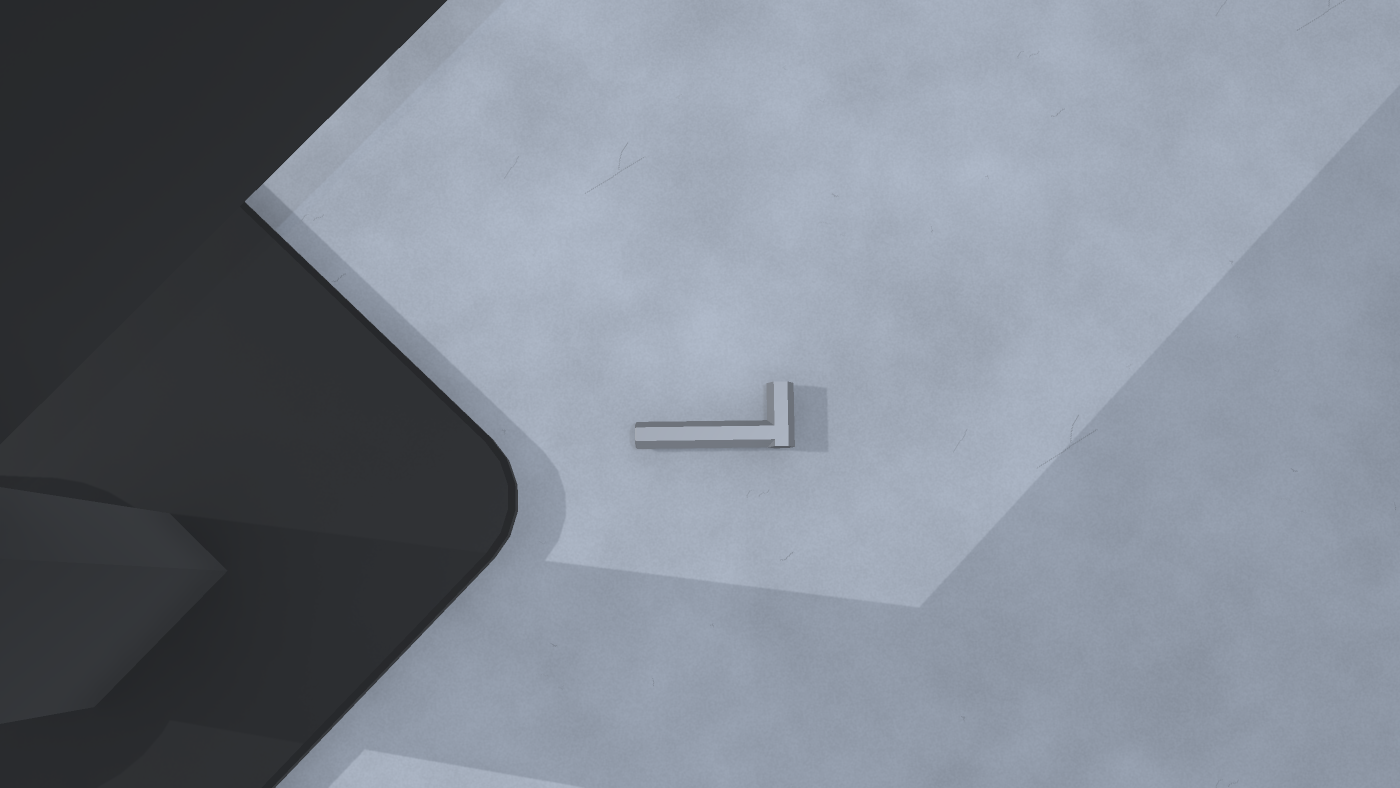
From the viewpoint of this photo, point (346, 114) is 49 centimeters away.
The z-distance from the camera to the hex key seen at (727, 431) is 46 centimeters.
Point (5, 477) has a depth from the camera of 46 centimeters.
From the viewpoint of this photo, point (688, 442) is 46 centimeters away.
